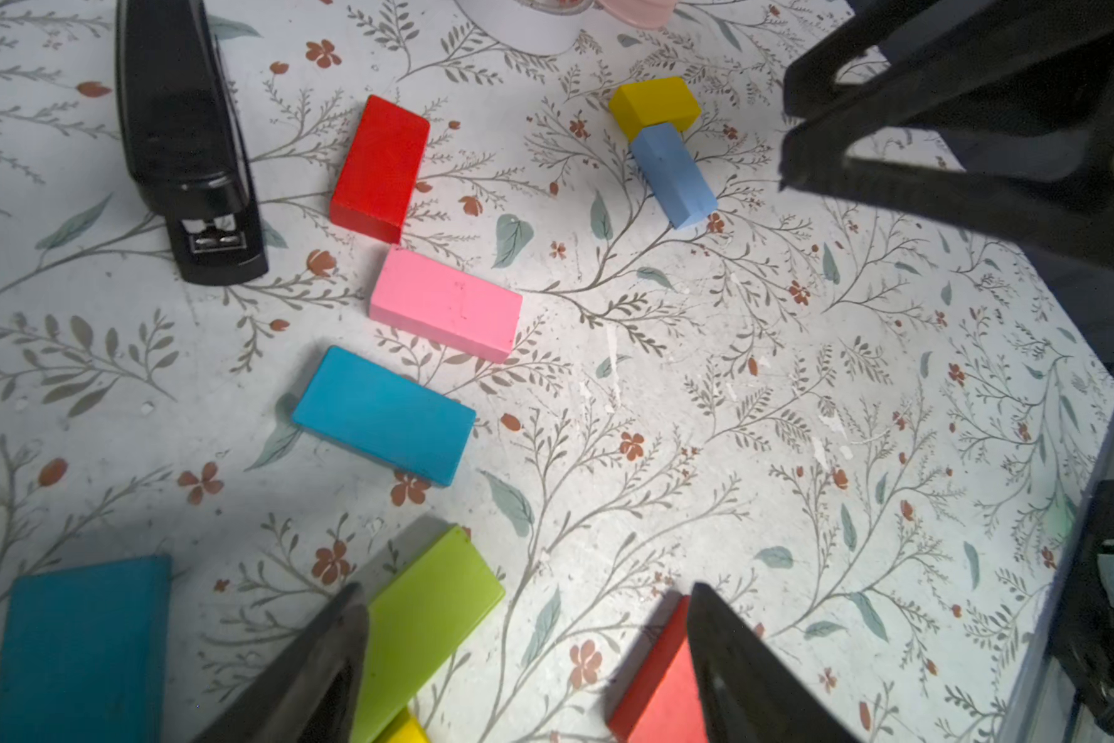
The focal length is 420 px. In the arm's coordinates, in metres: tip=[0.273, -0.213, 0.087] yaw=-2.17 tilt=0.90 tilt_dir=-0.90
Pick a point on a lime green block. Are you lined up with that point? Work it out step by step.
Lime green block: at (440, 597)
Going straight down, the gripper lands at: (466, 584)
Error right in the image ≈ -0.009 m
Error up in the image ≈ -0.003 m
Image right, in the arm's axes = (cos(yaw), sin(yaw)) = (cos(-2.17), sin(-2.17)) = (-0.564, -0.826)
Image up, in the arm's axes = (-sin(yaw), cos(yaw)) = (0.826, -0.564)
Move = error right * image right + error up * image up = -0.009 * (-0.564, -0.826) + (-0.003) * (0.826, -0.564) = (0.003, 0.009) m
New position = tip + move = (0.273, -0.213) + (0.003, 0.009) = (0.276, -0.204) m
Length of the move = sqrt(0.003^2 + 0.009^2) = 0.009 m
Lined up (within 0.02 m)? 0.009 < 0.02, so yes
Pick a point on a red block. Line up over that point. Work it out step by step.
Red block: at (369, 205)
Going straight down, the gripper lands at: (466, 584)
Error right in the image ≈ -0.050 m
Error up in the image ≈ 0.137 m
Image right, in the arm's axes = (cos(yaw), sin(yaw)) = (cos(-2.17), sin(-2.17)) = (-0.564, -0.826)
Image up, in the arm's axes = (-sin(yaw), cos(yaw)) = (0.826, -0.564)
Move = error right * image right + error up * image up = -0.050 * (-0.564, -0.826) + 0.137 * (0.826, -0.564) = (0.141, -0.036) m
New position = tip + move = (0.273, -0.213) + (0.141, -0.036) = (0.414, -0.249) m
Length of the move = sqrt(0.141^2 + (-0.036)^2) = 0.146 m
Lined up to begin with (within 0.02 m)? 0.146 >= 0.02, so no
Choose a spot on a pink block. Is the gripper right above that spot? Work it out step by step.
Pink block: at (428, 299)
Going straight down, the gripper lands at: (466, 584)
Error right in the image ≈ -0.022 m
Error up in the image ≈ 0.100 m
Image right, in the arm's axes = (cos(yaw), sin(yaw)) = (cos(-2.17), sin(-2.17)) = (-0.564, -0.826)
Image up, in the arm's axes = (-sin(yaw), cos(yaw)) = (0.826, -0.564)
Move = error right * image right + error up * image up = -0.022 * (-0.564, -0.826) + 0.100 * (0.826, -0.564) = (0.095, -0.038) m
New position = tip + move = (0.273, -0.213) + (0.095, -0.038) = (0.368, -0.251) m
Length of the move = sqrt(0.095^2 + (-0.038)^2) = 0.102 m
Lined up (within 0.02 m)? 0.102 >= 0.02, so no
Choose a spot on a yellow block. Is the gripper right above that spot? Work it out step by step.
Yellow block: at (645, 103)
Going straight down, the gripper lands at: (466, 584)
Error right in the image ≈ 0.100 m
Error up in the image ≈ 0.256 m
Image right, in the arm's axes = (cos(yaw), sin(yaw)) = (cos(-2.17), sin(-2.17)) = (-0.564, -0.826)
Image up, in the arm's axes = (-sin(yaw), cos(yaw)) = (0.826, -0.564)
Move = error right * image right + error up * image up = 0.100 * (-0.564, -0.826) + 0.256 * (0.826, -0.564) = (0.155, -0.227) m
New position = tip + move = (0.273, -0.213) + (0.155, -0.227) = (0.428, -0.440) m
Length of the move = sqrt(0.155^2 + (-0.227)^2) = 0.275 m
Lined up (within 0.02 m)? 0.275 >= 0.02, so no
